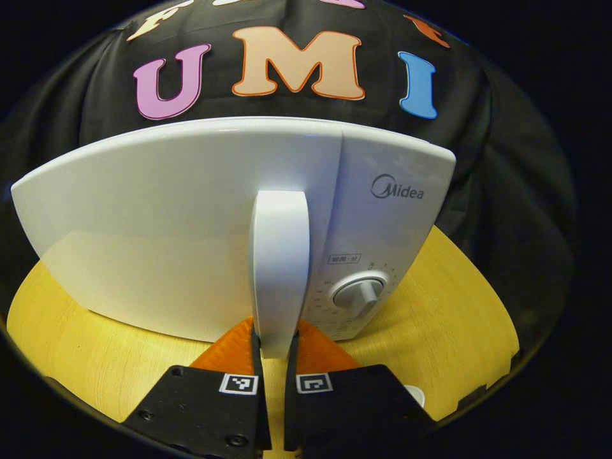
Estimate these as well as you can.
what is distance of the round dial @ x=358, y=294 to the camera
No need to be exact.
Approximately 13cm.

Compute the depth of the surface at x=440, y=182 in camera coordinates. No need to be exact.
Approximately 9cm.

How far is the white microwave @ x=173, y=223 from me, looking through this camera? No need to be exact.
Approximately 8cm.

